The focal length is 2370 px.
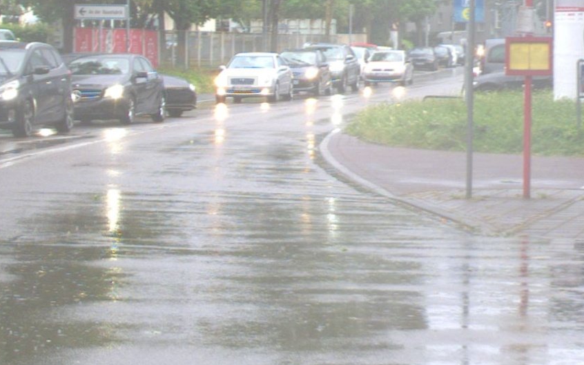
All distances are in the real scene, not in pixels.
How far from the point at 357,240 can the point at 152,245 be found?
4157 centimetres

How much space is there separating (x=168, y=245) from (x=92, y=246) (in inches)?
81.6

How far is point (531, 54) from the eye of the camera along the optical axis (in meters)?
25.5

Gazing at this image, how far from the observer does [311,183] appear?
989 inches

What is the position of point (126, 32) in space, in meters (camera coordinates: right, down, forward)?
(-4.60, -4.16, 66.07)

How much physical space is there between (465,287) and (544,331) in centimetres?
101

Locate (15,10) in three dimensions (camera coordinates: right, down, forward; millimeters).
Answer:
(-8905, -5531, 76582)

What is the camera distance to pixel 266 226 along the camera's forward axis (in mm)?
24976

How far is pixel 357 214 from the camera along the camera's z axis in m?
25.1

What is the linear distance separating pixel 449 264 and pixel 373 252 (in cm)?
81

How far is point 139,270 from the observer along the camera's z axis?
217ft

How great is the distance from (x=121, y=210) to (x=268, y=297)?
41.5m

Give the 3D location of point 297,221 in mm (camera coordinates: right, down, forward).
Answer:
(59, 409, 25126)

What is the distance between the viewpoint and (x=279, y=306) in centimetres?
2507

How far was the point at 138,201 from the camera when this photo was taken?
218ft

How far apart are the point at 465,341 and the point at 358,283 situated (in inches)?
50.9

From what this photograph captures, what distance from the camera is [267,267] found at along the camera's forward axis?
24973 mm

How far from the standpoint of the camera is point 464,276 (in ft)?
82.0
